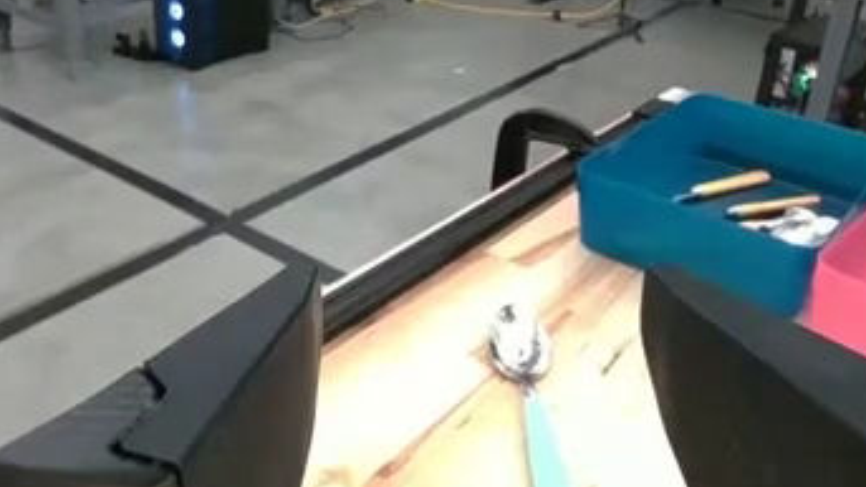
Is the teal-handled spoon @ (518, 341) within a radius of 80cm around the gripper fingertips? Reply YES or NO. -> YES
